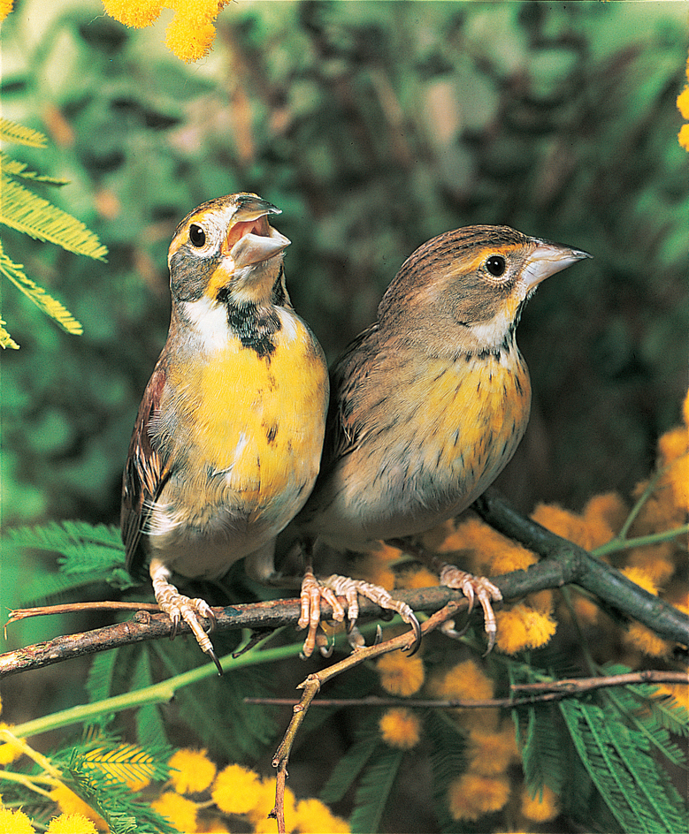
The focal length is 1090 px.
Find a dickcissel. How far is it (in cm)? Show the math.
Location: (224, 409)
Endpoints: (202, 649), (252, 197)
Span in the image = √((252 - 202)² + (649 - 197)²) = 455 px
Actual span ≈ 12.1 cm
Distance from the camera = focal length × actual span / span in the image = 1090 × 12.1 / 455 = 29.0 cm
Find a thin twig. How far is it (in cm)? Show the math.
Location: (333, 672)
Endpoints: (272, 759), (453, 602)
Span in the image = √((453 - 272)² + (759 - 602)²) = 240 px
Actual span ≈ 6.0 cm
Distance from the camera = focal length × actual span / span in the image = 1090 × 6.0 / 240 = 27.2 cm
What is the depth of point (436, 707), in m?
0.334
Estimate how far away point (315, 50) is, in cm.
38.8
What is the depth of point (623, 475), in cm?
40.9
